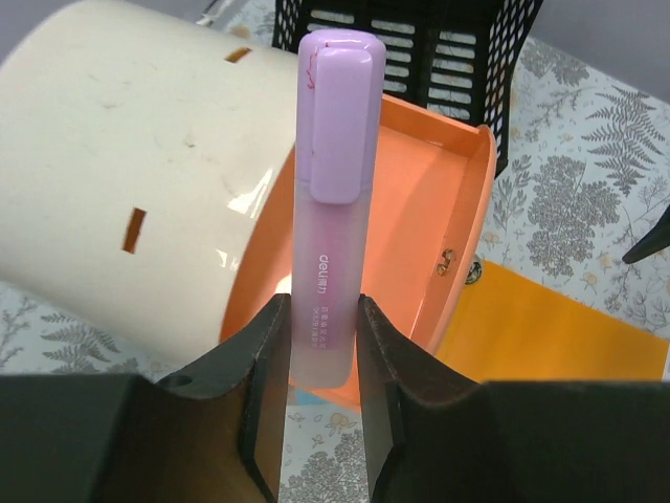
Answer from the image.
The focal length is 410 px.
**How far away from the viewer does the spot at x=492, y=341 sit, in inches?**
16.6

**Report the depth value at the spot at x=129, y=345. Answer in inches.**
16.3

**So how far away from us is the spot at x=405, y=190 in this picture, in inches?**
11.0

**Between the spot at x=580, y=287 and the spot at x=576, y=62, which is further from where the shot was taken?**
spot at x=576, y=62

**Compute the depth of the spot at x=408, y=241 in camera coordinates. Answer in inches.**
10.6

